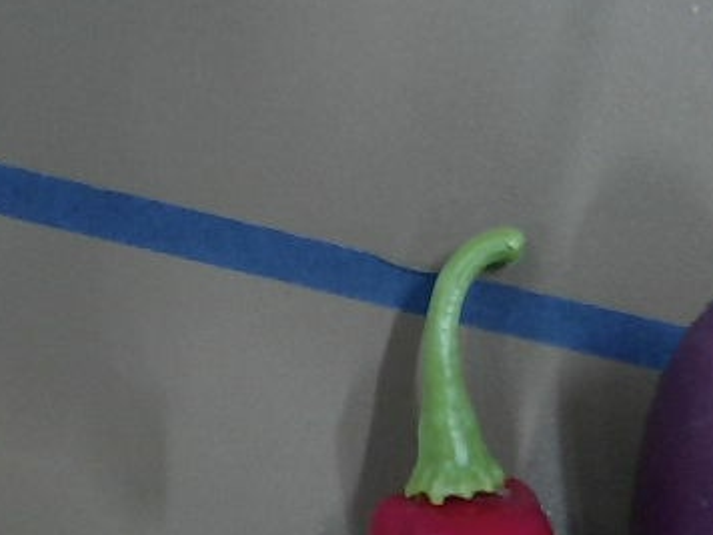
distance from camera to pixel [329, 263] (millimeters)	188
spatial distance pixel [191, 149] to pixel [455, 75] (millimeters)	55
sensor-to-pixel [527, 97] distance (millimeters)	185
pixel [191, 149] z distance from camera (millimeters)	184
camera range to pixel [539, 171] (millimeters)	187
